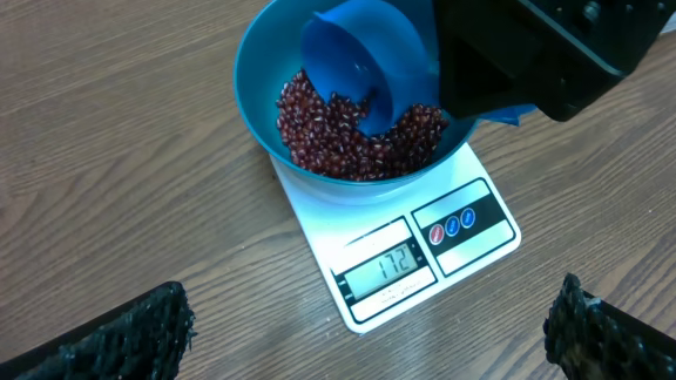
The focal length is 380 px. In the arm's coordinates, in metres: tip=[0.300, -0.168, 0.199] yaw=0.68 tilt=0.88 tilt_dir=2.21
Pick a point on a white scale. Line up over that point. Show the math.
White scale: pixel (397, 246)
Spot straight below the gripper: (363, 327)
Error right in the image ~ 0.024 m
Error up in the image ~ 0.057 m
Image right, in the arm's axes = (cos(yaw), sin(yaw)) = (cos(0.68), sin(0.68)) = (0.778, 0.629)
Image up, in the arm's axes = (-sin(yaw), cos(yaw)) = (-0.629, 0.778)
Move = error right * image right + error up * image up = 0.024 * (0.778, 0.629) + 0.057 * (-0.629, 0.778) = (-0.017, 0.059) m
Target = tip + move = (0.300, -0.168) + (-0.017, 0.059) = (0.283, -0.109) m
Distance to move = sqrt((-0.017)**2 + 0.059**2) = 0.061 m
Lined up to begin with (within 0.02 m)? 0.061 >= 0.02, so no
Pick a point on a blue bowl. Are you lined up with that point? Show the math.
Blue bowl: pixel (270, 59)
Spot straight below the gripper: (363, 327)
Error right in the image ~ -0.074 m
Error up in the image ~ 0.182 m
Image right, in the arm's axes = (cos(yaw), sin(yaw)) = (cos(0.68), sin(0.68)) = (0.778, 0.629)
Image up, in the arm's axes = (-sin(yaw), cos(yaw)) = (-0.629, 0.778)
Move = error right * image right + error up * image up = -0.074 * (0.778, 0.629) + 0.182 * (-0.629, 0.778) = (-0.172, 0.095) m
Target = tip + move = (0.300, -0.168) + (-0.172, 0.095) = (0.128, -0.073) m
Distance to move = sqrt((-0.172)**2 + 0.095**2) = 0.196 m
Lined up (within 0.02 m)? 0.196 >= 0.02, so no
